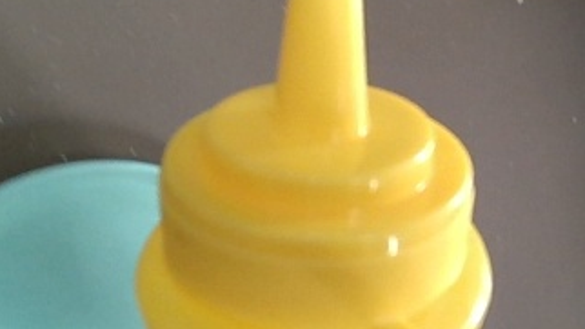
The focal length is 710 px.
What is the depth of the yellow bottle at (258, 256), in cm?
8.2
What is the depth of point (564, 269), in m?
0.57
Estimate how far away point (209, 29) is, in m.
0.36
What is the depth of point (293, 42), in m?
0.08
